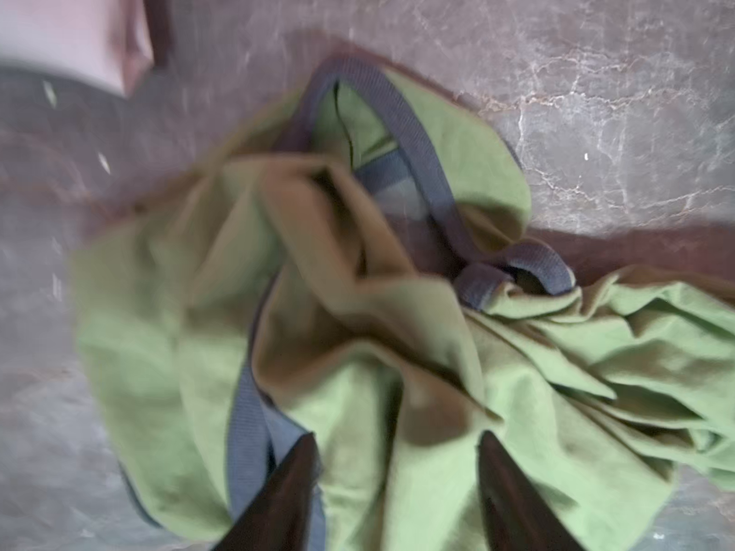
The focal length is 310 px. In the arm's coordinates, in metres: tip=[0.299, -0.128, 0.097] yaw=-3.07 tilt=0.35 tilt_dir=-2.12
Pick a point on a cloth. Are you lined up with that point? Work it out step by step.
Cloth: at (646, 372)
Spot straight below the gripper: (361, 339)
Error right in the picture ~ 0.151 m
Error up in the picture ~ -0.013 m
Picture right, in the arm's axes = (cos(yaw), sin(yaw)) = (cos(-3.07), sin(-3.07)) = (-0.997, -0.072)
Picture up, in the arm's axes = (-sin(yaw), cos(yaw)) = (0.072, -0.997)
Move = error right * picture right + error up * picture up = 0.151 * (-0.997, -0.072) + (-0.013) * (0.072, -0.997) = (-0.151, 0.002) m
Target = tip + move = (0.299, -0.128) + (-0.151, 0.002) = (0.148, -0.126) m
Length of the move = sqrt((-0.151)**2 + 0.002**2) = 0.151 m
Lined up (within 0.02 m)? 0.151 >= 0.02, so no
